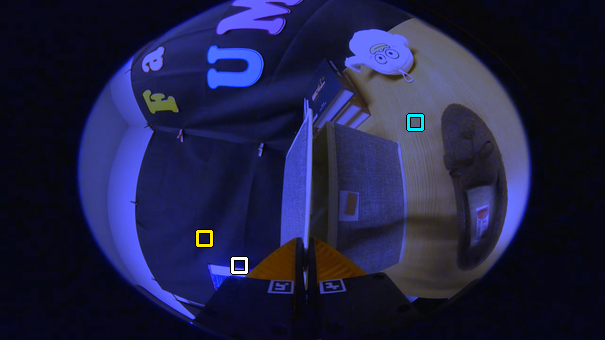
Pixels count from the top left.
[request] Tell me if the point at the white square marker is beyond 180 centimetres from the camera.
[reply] Nope
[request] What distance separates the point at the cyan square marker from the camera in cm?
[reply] 23.7 centimetres from the camera.
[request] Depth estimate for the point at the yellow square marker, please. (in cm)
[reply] It's roughly 84.8 centimetres from the lens.
